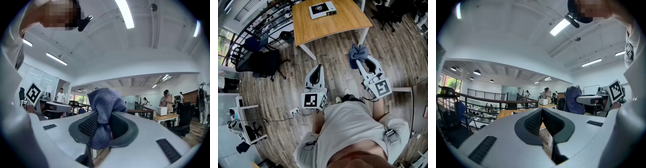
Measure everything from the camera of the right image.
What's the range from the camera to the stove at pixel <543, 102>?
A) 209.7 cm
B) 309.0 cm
A
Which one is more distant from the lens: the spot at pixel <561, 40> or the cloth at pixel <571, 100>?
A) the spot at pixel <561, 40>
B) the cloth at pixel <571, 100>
A
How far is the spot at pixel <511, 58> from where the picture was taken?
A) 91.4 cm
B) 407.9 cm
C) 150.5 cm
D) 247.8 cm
C
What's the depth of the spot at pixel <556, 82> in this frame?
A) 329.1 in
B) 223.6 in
B
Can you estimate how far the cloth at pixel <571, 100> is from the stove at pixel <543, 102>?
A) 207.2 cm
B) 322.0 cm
A
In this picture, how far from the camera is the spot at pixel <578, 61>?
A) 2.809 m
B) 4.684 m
A
